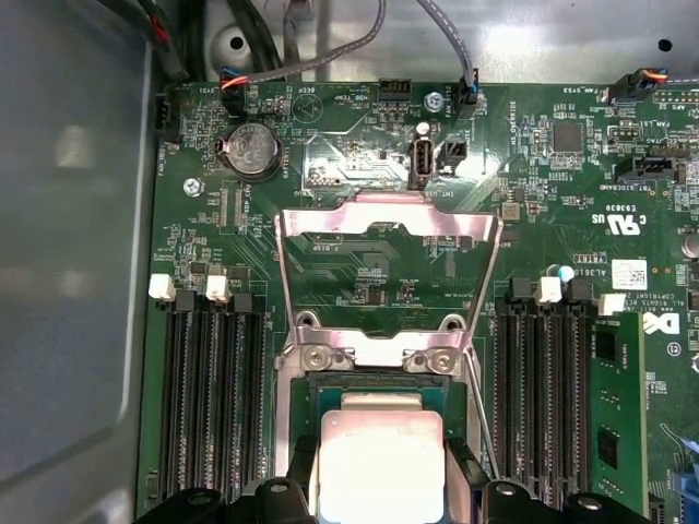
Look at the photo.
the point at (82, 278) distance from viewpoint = 13 cm
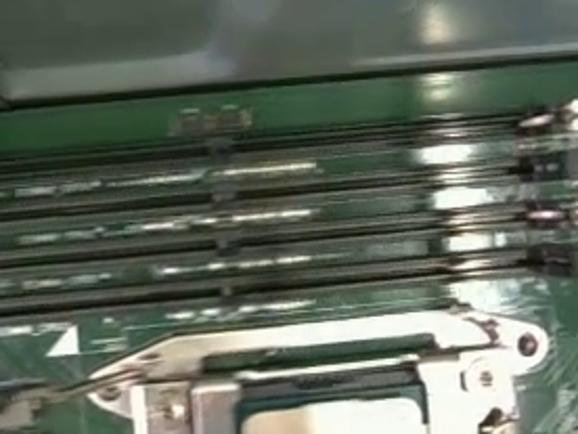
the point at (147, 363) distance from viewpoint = 18 cm
